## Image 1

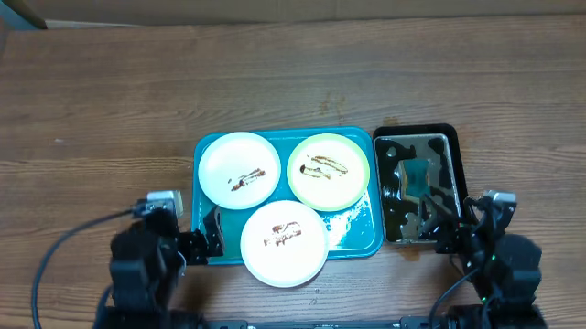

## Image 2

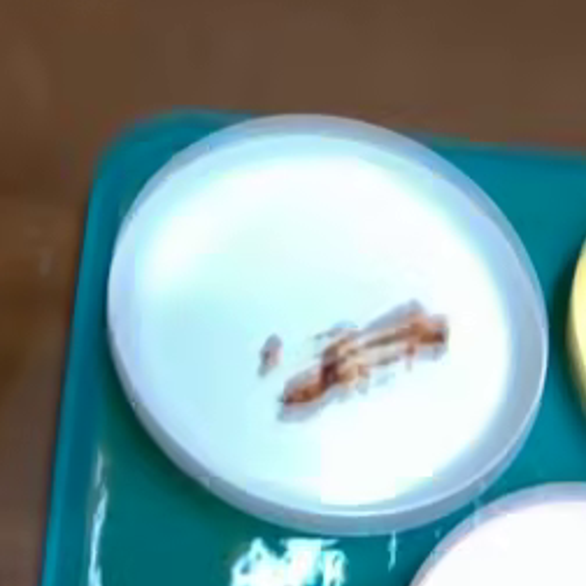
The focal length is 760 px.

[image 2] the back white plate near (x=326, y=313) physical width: 7.3 inches
